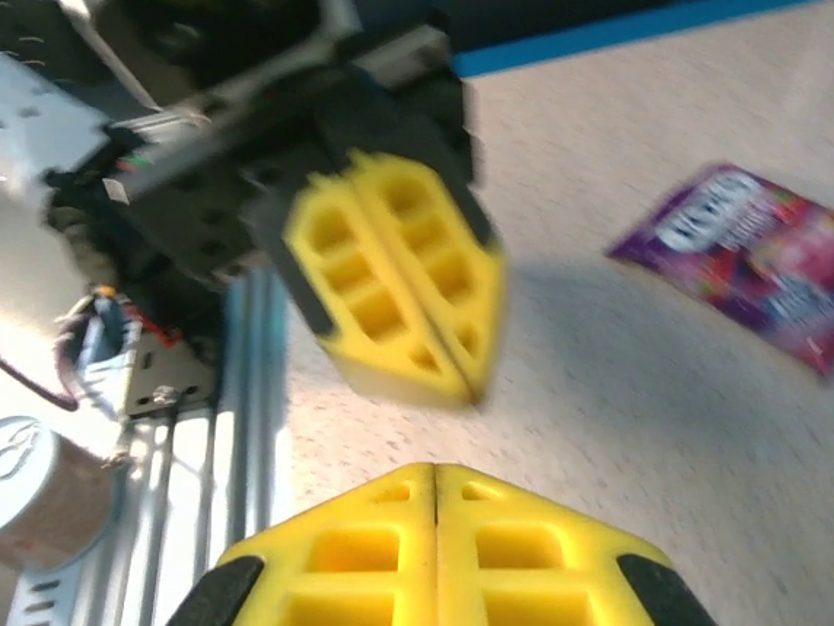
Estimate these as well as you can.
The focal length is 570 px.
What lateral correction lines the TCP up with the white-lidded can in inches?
left 8.4 in

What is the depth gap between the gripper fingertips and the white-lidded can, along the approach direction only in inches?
6.0 in

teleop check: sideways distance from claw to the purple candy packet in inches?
right 9.3 in

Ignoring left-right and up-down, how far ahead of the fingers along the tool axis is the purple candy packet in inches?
10.5 in

